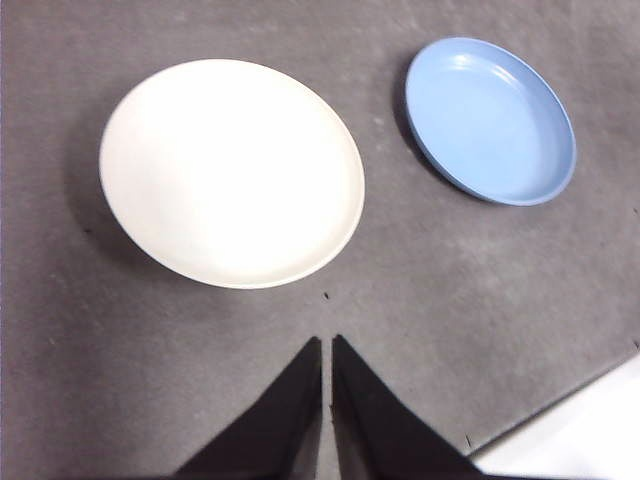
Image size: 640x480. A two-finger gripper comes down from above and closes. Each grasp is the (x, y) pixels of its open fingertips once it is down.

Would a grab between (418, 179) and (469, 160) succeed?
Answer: Yes

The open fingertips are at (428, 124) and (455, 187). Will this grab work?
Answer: No

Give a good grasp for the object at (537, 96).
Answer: [[431, 182], [451, 130]]

